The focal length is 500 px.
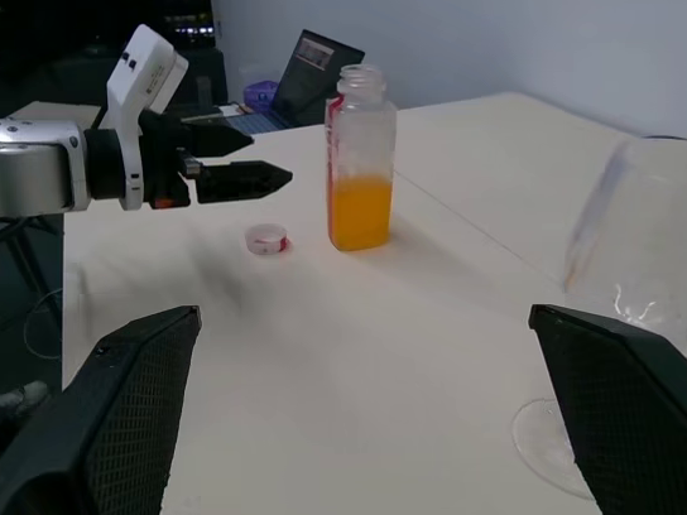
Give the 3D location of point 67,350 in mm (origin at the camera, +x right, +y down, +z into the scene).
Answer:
(-199, 67, 345)

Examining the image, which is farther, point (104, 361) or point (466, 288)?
point (466, 288)

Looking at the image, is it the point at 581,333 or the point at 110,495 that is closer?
the point at 110,495

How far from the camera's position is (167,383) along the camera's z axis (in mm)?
81

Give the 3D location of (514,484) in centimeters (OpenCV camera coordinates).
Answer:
(9.4, 12.5, 27.3)

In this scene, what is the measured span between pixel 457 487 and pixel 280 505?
96mm

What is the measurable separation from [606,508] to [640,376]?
0.02 m

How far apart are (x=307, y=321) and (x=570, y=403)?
302 mm

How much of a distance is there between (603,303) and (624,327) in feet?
0.49

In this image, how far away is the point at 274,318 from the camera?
38.5 centimetres

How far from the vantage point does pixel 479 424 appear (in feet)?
1.00

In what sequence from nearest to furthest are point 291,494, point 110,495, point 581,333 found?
1. point 110,495
2. point 581,333
3. point 291,494

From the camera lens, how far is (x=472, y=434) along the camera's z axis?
29.9 cm

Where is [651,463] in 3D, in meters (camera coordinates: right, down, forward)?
(0.042, 0.028, 0.069)

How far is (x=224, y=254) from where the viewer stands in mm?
461

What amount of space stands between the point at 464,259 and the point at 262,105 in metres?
0.98

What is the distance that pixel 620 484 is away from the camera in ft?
0.25

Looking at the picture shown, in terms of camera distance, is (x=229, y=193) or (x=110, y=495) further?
(x=229, y=193)

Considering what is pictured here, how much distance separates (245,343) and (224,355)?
1.8 centimetres

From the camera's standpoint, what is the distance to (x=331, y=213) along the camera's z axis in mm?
455

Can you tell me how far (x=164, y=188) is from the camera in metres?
0.35

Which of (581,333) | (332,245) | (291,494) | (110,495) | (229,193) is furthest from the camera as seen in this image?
(332,245)

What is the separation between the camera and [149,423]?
0.237ft
